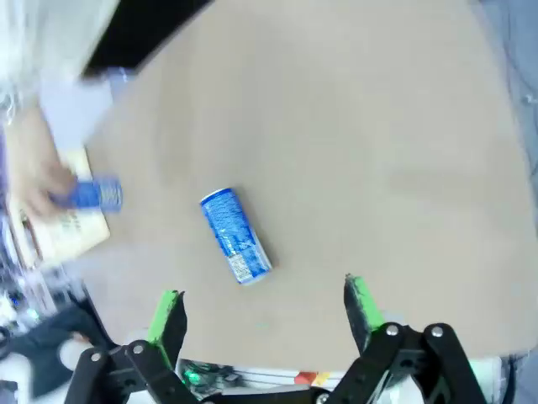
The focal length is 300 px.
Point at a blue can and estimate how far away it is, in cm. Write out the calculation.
Position in the image: (239, 244)
Endpoints: (213, 192), (257, 278)
Apparent span = √((257 - 213)² + (278 - 192)²) = 97 px
Actual span ≈ 13.1 cm
Depth = focal length × actual span / apparent span = 300 × 13.1 / 97 = 40.5 cm
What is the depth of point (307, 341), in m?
0.43
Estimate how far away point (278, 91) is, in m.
0.36
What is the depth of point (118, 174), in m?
0.61
